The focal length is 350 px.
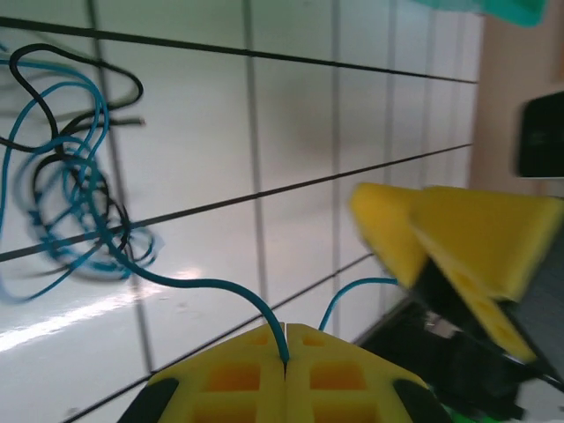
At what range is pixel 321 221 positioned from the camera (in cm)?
32.5

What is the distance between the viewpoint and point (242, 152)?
0.248m

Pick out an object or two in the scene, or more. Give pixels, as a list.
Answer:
- blue cable (220, 284)

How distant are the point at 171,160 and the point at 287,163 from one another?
10.2 centimetres

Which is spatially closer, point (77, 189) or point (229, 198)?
point (77, 189)

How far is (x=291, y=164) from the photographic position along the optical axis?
28.5 cm

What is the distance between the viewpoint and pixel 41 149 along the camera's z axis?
0.162 m

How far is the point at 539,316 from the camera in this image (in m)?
0.100

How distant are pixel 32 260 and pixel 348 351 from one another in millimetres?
163

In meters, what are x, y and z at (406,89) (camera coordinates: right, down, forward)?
(0.148, -0.145, 0.405)

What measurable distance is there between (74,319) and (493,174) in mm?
682

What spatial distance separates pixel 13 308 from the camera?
0.164 metres

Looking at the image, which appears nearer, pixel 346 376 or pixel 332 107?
pixel 346 376

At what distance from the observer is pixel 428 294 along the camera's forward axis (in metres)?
0.187

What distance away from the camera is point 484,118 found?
61.9cm

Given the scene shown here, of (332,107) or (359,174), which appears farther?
(359,174)

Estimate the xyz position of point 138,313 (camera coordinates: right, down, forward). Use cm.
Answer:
(-8.6, 6.0, 21.0)

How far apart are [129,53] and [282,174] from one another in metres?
0.137
